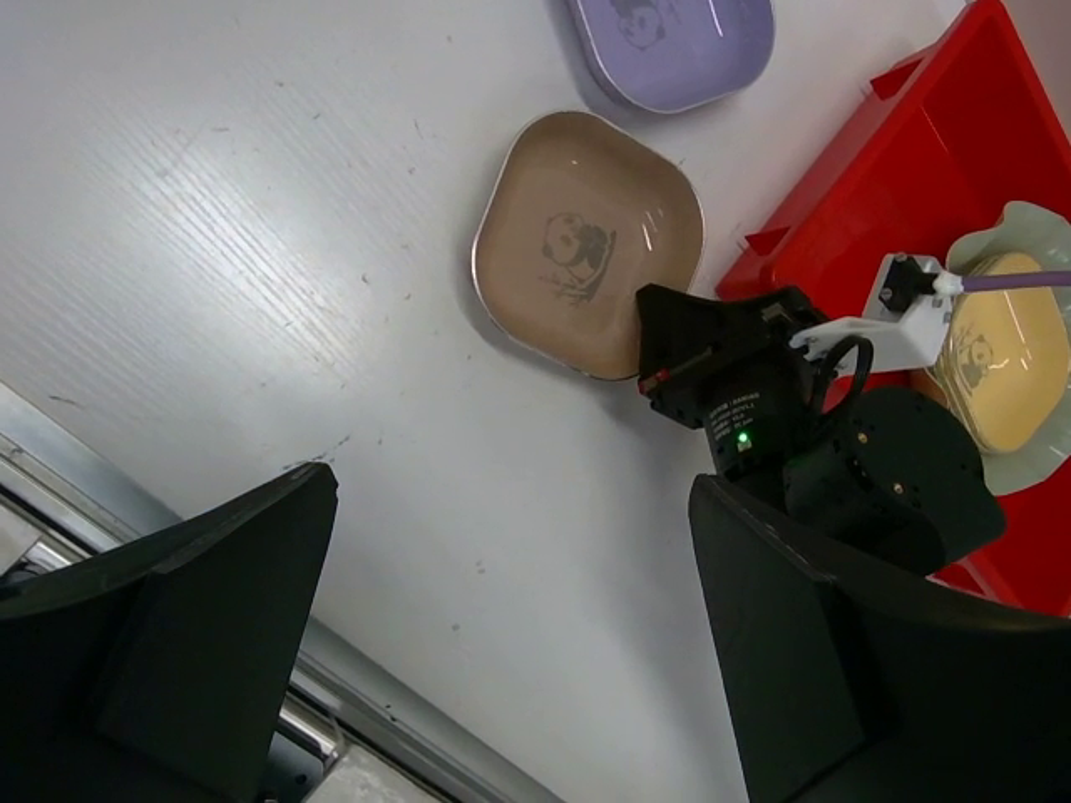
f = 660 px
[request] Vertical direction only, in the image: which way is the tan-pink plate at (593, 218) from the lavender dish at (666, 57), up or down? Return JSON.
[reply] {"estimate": "down"}
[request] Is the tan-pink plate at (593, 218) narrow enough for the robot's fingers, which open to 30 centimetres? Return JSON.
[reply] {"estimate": true}
